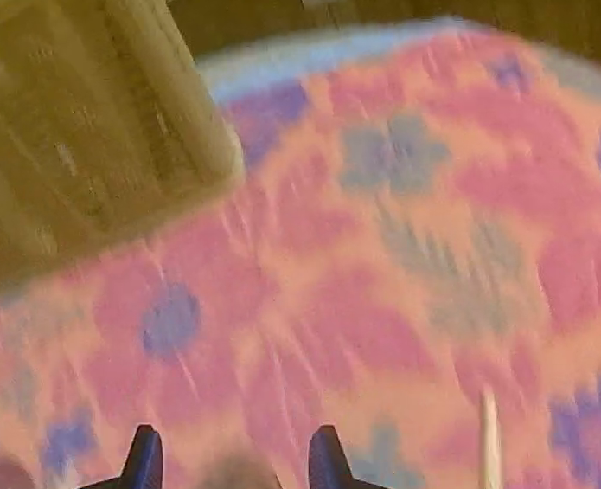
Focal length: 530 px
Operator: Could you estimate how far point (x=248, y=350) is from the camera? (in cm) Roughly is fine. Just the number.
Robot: 21
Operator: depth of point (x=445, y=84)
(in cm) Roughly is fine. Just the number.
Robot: 29
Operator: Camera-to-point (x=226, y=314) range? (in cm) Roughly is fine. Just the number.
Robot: 23
